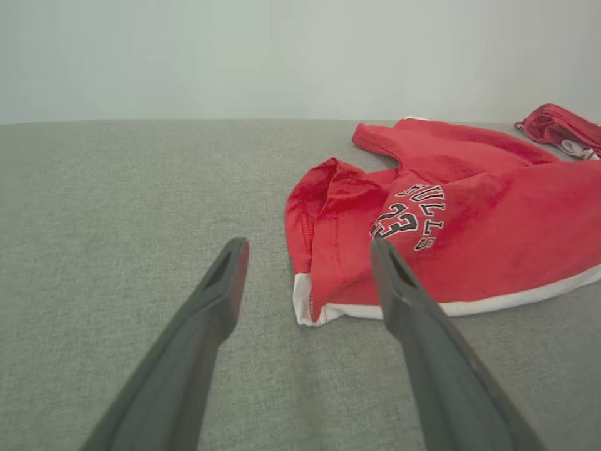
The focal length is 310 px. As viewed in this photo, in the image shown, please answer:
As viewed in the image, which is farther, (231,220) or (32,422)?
(231,220)

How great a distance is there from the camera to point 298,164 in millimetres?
308

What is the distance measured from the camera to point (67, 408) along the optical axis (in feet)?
0.436

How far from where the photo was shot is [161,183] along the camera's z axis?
26.1cm

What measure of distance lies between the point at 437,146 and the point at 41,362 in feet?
1.155

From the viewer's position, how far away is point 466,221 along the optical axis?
0.725 ft

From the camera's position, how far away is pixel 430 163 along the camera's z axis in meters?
0.291

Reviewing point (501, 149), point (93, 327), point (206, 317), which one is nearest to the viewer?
point (206, 317)

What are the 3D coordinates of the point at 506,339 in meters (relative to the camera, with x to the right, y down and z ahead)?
(0.131, 0.072, 0.186)

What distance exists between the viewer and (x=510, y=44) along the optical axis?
662mm

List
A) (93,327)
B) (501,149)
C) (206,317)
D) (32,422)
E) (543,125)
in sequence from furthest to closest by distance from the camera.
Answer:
1. (543,125)
2. (501,149)
3. (93,327)
4. (32,422)
5. (206,317)

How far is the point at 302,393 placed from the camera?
150mm

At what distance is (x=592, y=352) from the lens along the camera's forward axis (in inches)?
7.45

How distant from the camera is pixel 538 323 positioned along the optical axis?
0.198m

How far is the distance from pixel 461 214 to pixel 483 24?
63.0cm

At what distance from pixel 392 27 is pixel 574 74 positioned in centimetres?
54.3

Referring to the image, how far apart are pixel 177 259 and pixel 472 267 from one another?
20.2cm

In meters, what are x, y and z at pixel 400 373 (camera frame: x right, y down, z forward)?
(0.055, 0.081, 0.163)

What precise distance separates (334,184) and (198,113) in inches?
17.72

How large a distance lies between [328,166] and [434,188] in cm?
7.9

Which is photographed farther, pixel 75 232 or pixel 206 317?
pixel 75 232

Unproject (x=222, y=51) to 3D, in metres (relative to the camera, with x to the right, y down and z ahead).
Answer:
(-0.136, -0.304, 0.536)
